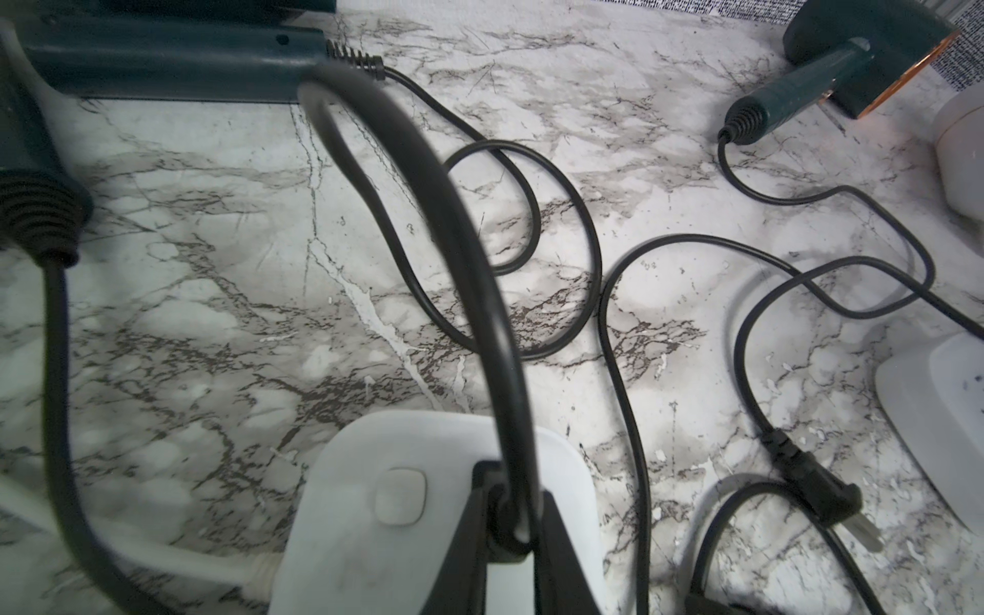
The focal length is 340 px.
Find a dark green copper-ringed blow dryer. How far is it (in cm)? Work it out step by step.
Pixel: (859, 45)
Opposite edges: (788, 25), (864, 114)
Span in the image = sqrt((864 - 788)^2 + (114 - 25)^2) = 117 px
True span: about 10.9 cm
Distance from the camera = focal length * true span / span in the image = 340 * 10.9 / 117 = 31.7 cm
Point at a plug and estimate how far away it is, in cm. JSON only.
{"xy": [835, 500], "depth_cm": 14.8}
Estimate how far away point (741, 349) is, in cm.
18.1
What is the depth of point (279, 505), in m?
0.119
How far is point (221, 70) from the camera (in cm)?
16.9
